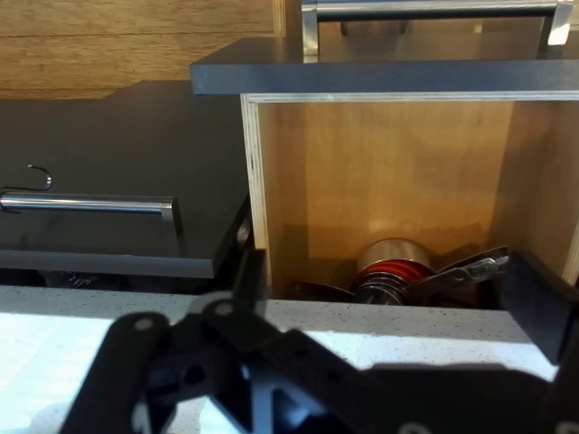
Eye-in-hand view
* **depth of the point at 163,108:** 876 millimetres
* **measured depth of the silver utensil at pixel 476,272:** 389 millimetres
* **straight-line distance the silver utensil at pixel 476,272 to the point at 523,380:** 320 millimetres
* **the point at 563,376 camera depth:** 82 millimetres
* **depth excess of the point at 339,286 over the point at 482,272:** 104 millimetres
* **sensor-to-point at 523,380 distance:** 91 millimetres
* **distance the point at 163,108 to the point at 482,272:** 695 millimetres
